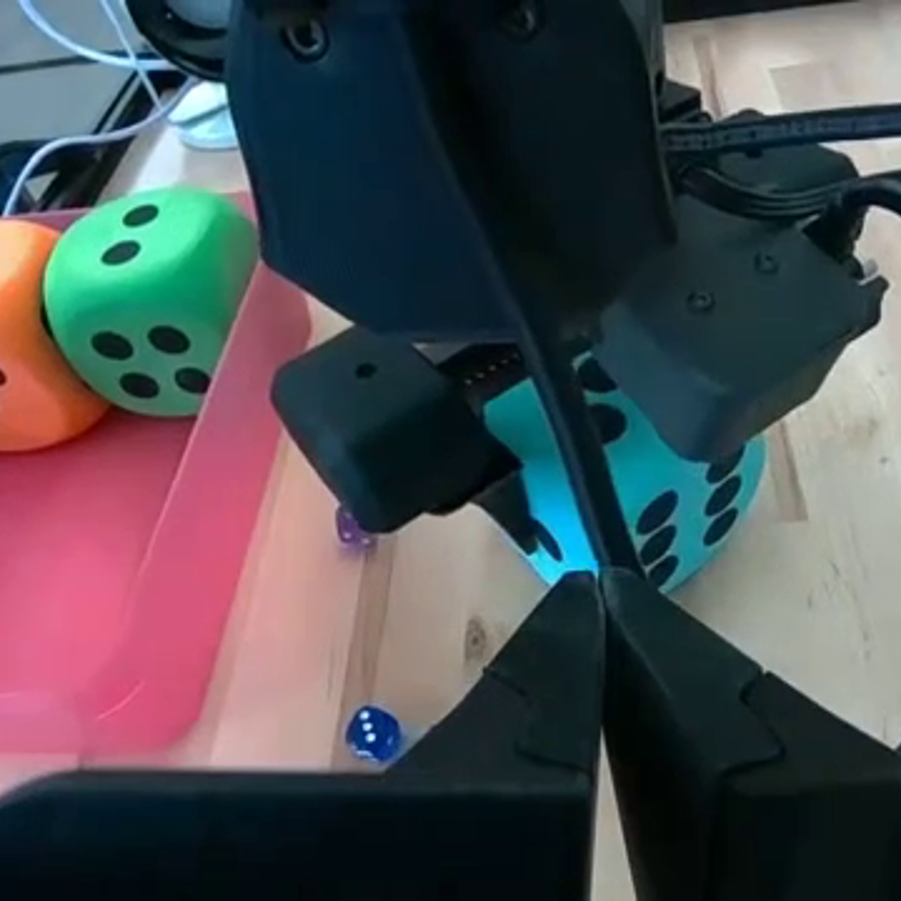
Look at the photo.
On a centred gripper, which side is a bumper pad against the teal die at (x=682, y=499) least needed, left or right?
[A] right
[B] left
[B]
Drawing a vertical line through the green die at (x=153, y=261), how many of the teal die at (x=682, y=499) and the green die at (x=153, y=261) lie strictly to its left in the picture: none or one?
[A] one
[B] none
[B]
If the robot was trying to centre the green die at (x=153, y=261), did its aim overshoot to the left?
[A] no
[B] yes
[A]
